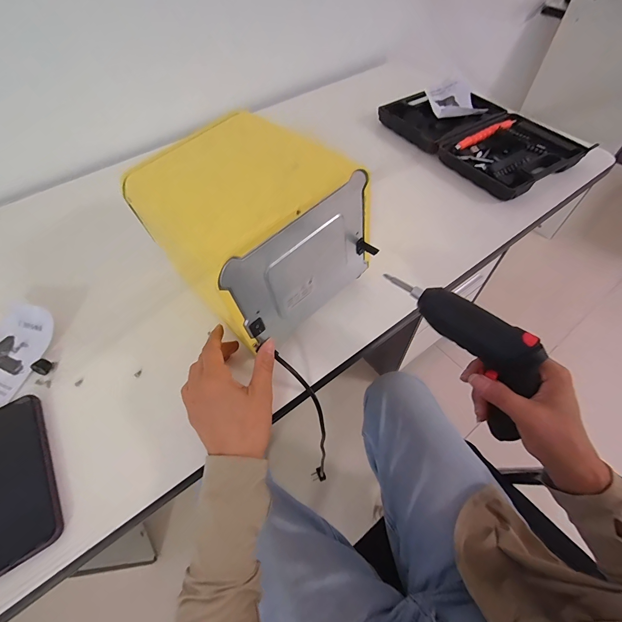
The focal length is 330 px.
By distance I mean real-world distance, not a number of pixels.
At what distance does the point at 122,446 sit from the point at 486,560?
1.544 feet

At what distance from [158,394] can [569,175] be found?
0.741 m

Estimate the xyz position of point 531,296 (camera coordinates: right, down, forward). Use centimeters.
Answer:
(122.7, -8.1, 184.4)

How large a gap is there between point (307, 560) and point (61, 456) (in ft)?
1.149

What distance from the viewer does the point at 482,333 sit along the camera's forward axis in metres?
0.313

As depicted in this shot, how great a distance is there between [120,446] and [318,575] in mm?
326

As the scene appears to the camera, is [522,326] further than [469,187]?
Yes

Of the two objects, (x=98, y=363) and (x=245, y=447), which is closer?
(x=245, y=447)

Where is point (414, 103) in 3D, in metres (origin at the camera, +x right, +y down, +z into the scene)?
(0.223, -0.448, 0.715)

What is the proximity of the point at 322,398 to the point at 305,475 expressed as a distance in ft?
0.749

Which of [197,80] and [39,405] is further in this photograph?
[197,80]

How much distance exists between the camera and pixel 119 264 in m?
0.458

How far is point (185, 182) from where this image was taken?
0.326 meters

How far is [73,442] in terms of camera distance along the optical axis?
0.350 metres

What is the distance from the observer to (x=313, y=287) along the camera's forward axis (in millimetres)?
368

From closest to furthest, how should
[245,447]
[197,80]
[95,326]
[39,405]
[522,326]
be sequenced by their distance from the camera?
1. [245,447]
2. [39,405]
3. [95,326]
4. [197,80]
5. [522,326]

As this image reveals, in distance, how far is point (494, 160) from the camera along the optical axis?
2.013ft

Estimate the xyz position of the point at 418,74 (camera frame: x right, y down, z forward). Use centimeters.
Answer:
(57.3, -126.3, 176.9)

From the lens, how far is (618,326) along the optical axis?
5.729 feet

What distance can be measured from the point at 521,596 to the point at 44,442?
0.568 m

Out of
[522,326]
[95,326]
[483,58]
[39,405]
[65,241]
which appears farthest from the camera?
[522,326]

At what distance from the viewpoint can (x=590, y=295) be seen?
5.687ft

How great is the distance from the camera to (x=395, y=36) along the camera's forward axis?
5.371 ft
